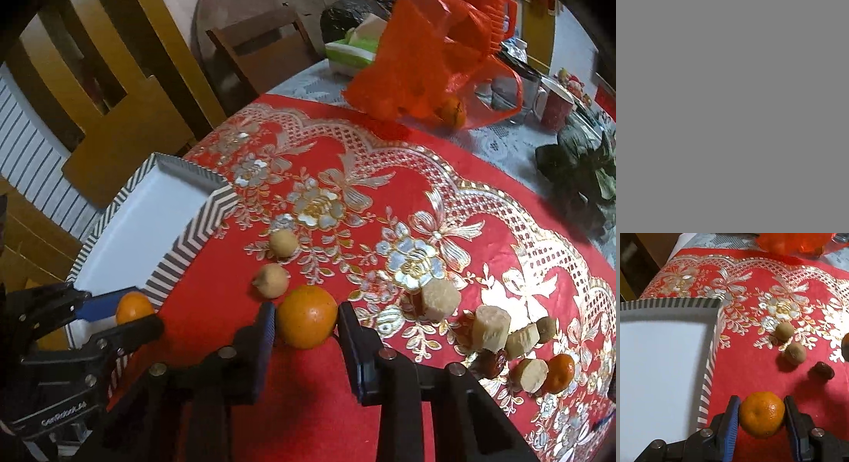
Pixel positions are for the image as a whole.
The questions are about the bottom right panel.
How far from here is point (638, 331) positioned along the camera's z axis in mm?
250

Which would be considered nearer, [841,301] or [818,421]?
[818,421]

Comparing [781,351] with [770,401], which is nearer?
[770,401]

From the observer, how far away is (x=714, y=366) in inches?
7.98

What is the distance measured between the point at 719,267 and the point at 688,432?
29.5 cm

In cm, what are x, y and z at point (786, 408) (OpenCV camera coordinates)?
(3.3, 4.0, 10.2)

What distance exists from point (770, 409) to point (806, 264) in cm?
33.2

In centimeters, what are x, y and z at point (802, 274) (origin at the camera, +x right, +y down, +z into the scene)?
(13.0, -14.8, 29.0)

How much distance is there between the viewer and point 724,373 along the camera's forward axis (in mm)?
207

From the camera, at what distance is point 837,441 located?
59 millimetres

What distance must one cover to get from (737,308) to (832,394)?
0.606 ft

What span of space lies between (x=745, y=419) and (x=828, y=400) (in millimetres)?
137

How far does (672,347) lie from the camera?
228mm

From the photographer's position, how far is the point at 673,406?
189mm

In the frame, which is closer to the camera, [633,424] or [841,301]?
[633,424]

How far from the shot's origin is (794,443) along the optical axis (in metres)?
0.071

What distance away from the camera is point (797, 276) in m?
0.287
